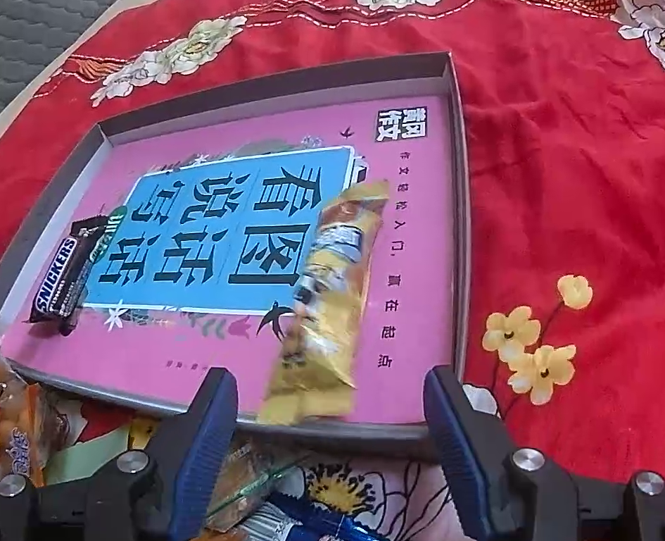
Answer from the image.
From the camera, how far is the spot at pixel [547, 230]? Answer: 0.179 m
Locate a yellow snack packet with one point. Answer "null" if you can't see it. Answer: [332, 301]
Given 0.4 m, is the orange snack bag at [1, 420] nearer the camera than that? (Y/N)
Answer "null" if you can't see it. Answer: Y
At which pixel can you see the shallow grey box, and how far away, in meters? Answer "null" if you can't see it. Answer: [462, 223], 0.166 m
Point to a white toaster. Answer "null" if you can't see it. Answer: null
